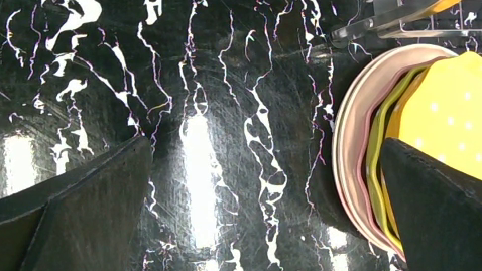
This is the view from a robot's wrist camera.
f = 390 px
### Relative to my fingertips, how far to the side is the cream-yellow plate located at 459,113? Write numbers in words.
Seventeen centimetres right.

### Looking down the gripper's axis, how far ahead of the tips is the cream-yellow plate located at 459,113? Write numbers in words.
Fourteen centimetres.

